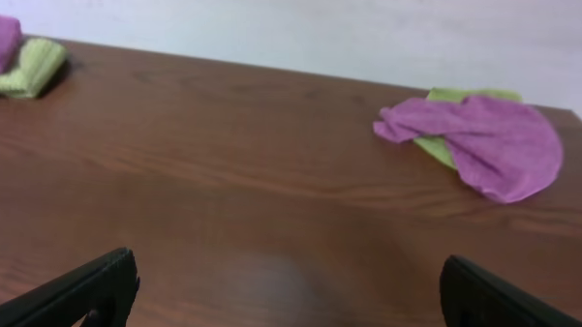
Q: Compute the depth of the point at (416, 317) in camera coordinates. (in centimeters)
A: 31.0 cm, roughly.
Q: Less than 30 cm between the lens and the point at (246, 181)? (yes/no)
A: no
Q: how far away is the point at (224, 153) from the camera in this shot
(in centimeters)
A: I'd estimate 45.5 cm.
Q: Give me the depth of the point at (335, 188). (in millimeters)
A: Somewhere near 426 mm.
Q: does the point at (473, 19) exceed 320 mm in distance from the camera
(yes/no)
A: yes
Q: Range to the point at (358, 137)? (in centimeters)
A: That's 51.4 cm.
